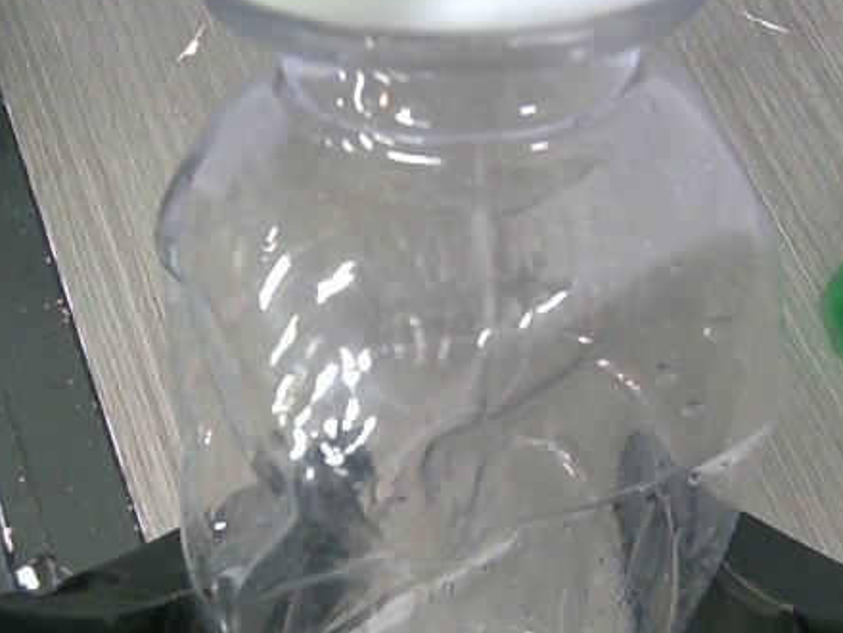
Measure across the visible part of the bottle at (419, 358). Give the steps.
Physical size ≈ 28.9 cm
Edges: (175, 358), (778, 358)
Apparent size = 778 - 175 = 603 px
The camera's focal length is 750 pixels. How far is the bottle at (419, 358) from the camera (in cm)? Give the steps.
Depth = focal length × physical size / apparent size = 750 × 28.9 / 603 = 35.9 cm
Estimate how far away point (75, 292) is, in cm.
36.4
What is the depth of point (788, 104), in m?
0.367
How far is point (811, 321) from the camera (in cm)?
34.9
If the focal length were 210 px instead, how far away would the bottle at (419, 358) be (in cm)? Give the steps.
Depth = focal length × physical size / apparent size = 210 × 28.9 / 603 = 10.1 cm
